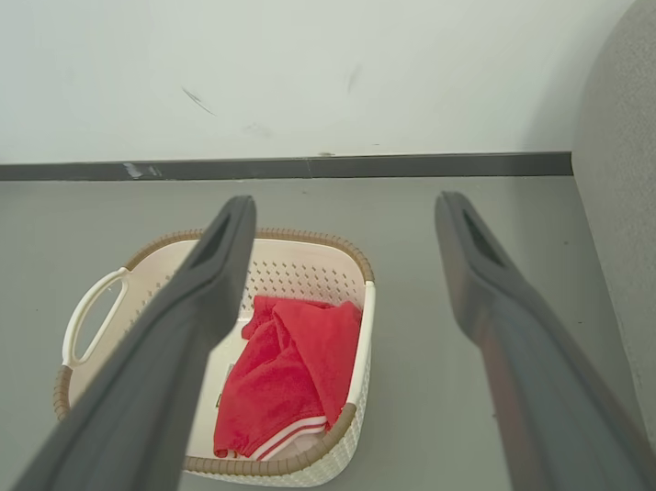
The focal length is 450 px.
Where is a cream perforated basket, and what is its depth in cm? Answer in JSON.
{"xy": [310, 265], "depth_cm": 51.0}
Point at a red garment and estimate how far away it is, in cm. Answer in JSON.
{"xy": [286, 389], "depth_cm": 43.6}
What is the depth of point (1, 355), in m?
0.640
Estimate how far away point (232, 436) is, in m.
0.420
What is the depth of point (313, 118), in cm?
69.0
